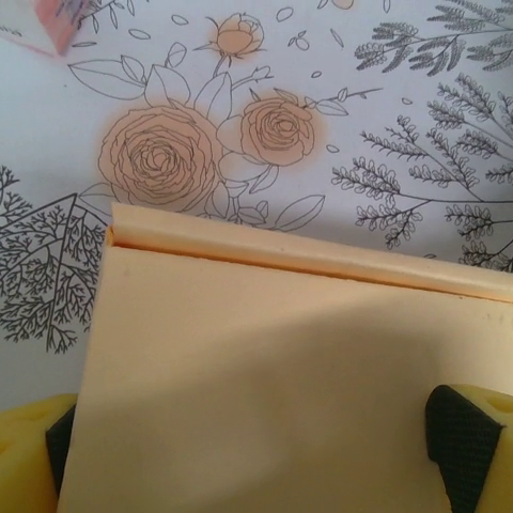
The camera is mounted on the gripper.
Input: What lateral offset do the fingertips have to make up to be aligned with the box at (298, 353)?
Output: Right: 0.6 cm
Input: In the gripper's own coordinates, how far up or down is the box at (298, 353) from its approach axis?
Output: Up: 1.8 cm
